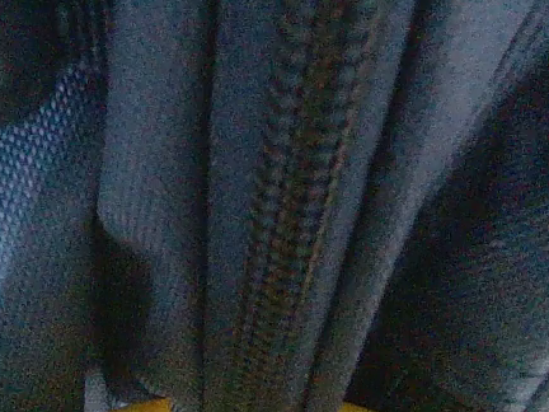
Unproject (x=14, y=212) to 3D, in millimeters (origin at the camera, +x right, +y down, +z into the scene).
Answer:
(-32, 1, 58)

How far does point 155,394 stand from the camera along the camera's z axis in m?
0.082

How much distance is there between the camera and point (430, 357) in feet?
0.259

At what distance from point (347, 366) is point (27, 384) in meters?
0.046

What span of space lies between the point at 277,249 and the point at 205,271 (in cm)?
1.6

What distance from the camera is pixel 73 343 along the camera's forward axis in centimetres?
7.0

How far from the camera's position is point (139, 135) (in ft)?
0.196

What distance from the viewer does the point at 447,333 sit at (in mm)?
76

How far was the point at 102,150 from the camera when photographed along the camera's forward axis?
63 millimetres

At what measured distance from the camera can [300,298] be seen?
6.0cm

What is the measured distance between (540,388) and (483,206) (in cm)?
2.9

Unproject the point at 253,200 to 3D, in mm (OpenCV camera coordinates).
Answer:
(-3, -1, 58)

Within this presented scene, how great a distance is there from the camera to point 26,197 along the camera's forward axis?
0.192ft

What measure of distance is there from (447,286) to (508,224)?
1.3 cm

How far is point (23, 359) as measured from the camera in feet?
0.214

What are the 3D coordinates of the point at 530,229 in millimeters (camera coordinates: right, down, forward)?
(32, 3, 66)

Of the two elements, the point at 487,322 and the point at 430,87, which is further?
the point at 487,322

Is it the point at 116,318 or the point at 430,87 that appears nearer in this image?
the point at 430,87
